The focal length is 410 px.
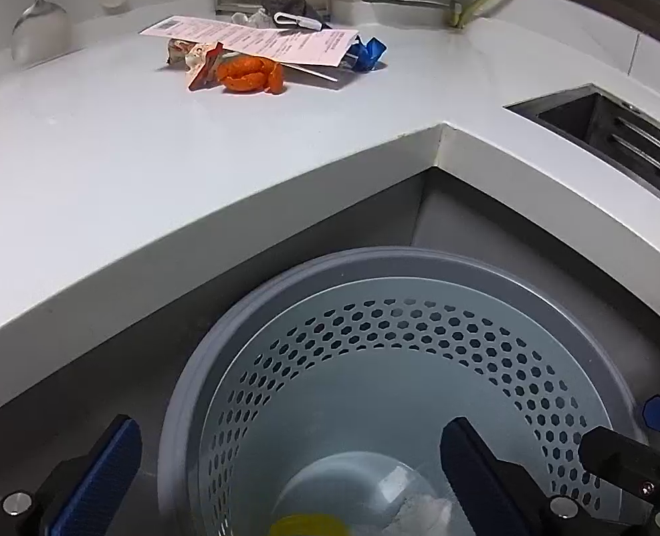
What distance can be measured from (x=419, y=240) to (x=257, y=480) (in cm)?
24.7

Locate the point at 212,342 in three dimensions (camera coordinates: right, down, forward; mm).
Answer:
(-59, 37, 197)

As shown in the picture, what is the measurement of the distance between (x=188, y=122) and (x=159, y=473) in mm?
202

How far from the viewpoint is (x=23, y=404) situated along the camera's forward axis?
14.3 cm

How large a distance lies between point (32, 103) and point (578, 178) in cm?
46.6

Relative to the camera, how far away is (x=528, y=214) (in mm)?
253

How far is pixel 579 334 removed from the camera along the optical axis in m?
0.226

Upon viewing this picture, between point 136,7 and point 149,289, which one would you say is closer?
point 149,289

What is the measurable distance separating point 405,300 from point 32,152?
0.277 metres

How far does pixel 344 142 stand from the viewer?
0.224 m

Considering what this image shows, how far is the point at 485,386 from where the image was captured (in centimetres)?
30.0

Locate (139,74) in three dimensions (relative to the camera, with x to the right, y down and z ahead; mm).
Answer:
(-176, -191, 332)

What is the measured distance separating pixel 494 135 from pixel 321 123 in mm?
121

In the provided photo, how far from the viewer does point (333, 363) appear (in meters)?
0.304

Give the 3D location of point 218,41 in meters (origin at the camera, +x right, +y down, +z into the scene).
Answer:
(-0.086, -0.189, 0.291)

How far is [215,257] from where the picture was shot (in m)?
0.182

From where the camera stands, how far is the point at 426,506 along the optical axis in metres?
0.353

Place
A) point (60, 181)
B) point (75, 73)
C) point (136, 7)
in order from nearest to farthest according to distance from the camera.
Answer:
point (60, 181), point (75, 73), point (136, 7)

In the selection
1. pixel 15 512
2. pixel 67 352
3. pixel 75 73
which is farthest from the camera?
pixel 75 73

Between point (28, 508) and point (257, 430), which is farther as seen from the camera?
point (257, 430)

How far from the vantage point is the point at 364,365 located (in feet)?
1.036

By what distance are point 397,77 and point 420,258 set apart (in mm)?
187
